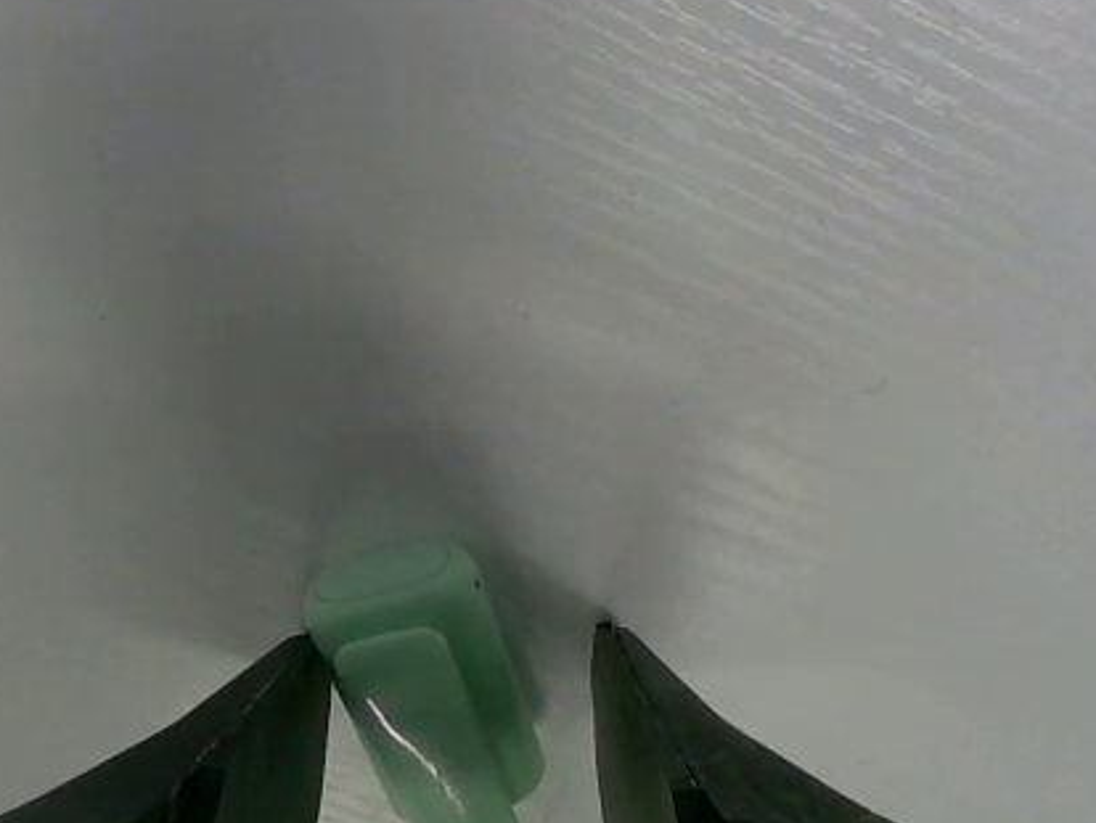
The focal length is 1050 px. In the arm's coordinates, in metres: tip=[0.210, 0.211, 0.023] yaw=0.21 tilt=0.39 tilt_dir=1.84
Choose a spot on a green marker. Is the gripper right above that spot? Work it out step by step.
Green marker: pixel (403, 623)
Where the gripper would land: (458, 653)
Error right in the picture ≈ -0.005 m
Error up in the picture ≈ 0.016 m
Picture right, in the arm's axes = (cos(yaw), sin(yaw)) = (cos(0.21), sin(0.21)) = (0.978, 0.208)
Picture up, in the arm's axes = (-sin(yaw), cos(yaw)) = (-0.208, 0.978)
Move = error right · picture right + error up · picture up = -0.005 · (0.978, 0.208) + 0.016 · (-0.208, 0.978) = (-0.008, 0.015) m
New position = tip + move = (0.210, 0.211) + (-0.008, 0.015) = (0.202, 0.226) m
Length of the move = √((-0.008)² + 0.015²) = 0.017 m
Lined up (within 0.02 m)? 0.017 < 0.02, so yes
